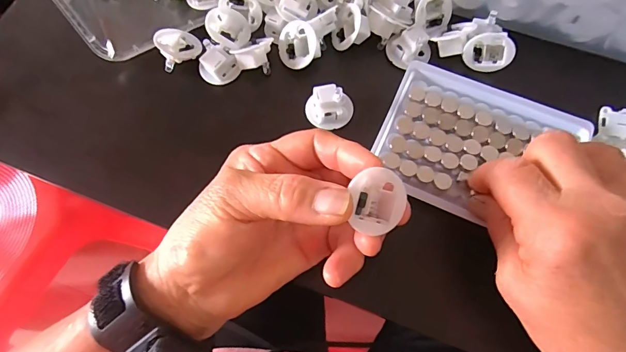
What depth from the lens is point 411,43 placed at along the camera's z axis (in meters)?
0.29

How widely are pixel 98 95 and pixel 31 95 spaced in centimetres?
5.3

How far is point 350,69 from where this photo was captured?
305 millimetres

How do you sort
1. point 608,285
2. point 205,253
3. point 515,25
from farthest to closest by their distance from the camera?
point 515,25 → point 205,253 → point 608,285

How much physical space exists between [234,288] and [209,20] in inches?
7.61

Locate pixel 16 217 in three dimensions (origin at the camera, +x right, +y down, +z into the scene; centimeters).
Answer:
(-41.8, 5.9, 56.1)

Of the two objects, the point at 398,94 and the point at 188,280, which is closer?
the point at 188,280

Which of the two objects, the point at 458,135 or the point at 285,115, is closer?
the point at 458,135

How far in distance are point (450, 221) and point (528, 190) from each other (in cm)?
11.4

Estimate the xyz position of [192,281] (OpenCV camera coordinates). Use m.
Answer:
(-0.062, 0.054, 0.204)

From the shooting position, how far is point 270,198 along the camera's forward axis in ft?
0.61

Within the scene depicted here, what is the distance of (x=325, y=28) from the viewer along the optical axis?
0.29 meters

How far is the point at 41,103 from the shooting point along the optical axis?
304 mm

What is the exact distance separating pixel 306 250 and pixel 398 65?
0.509ft

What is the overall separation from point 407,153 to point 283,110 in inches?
3.96

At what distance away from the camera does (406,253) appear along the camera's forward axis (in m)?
0.31

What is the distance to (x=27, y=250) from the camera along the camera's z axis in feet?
1.81

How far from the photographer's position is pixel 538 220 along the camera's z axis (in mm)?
175

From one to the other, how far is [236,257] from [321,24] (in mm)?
178

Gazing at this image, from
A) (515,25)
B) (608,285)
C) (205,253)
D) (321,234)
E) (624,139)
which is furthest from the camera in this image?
(515,25)

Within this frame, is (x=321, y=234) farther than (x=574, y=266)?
Yes

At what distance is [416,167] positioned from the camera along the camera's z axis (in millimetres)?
259

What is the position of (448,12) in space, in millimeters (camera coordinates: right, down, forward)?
(102, -124, 301)
